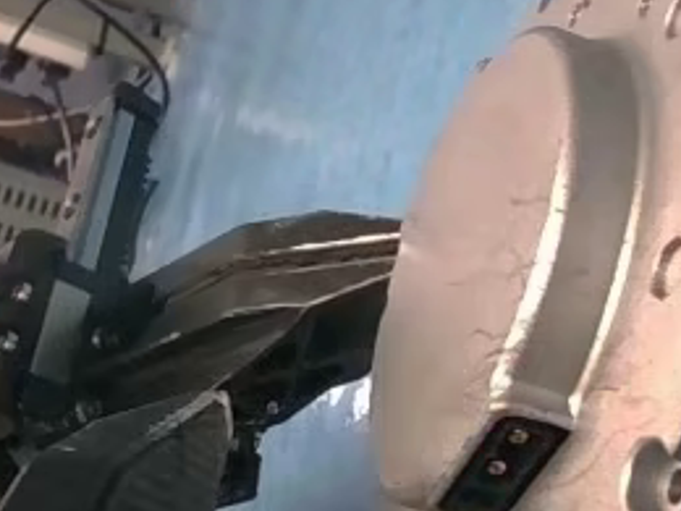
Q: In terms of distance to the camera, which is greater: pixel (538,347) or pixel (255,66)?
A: Pixel (255,66).
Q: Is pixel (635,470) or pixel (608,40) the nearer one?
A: Pixel (635,470).
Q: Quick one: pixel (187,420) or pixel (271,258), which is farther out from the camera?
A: Pixel (271,258).
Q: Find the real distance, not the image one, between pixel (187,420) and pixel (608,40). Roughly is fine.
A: 6 cm.
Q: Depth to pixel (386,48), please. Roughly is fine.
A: 32 cm.
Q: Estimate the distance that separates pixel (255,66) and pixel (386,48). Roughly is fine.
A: 22 cm.
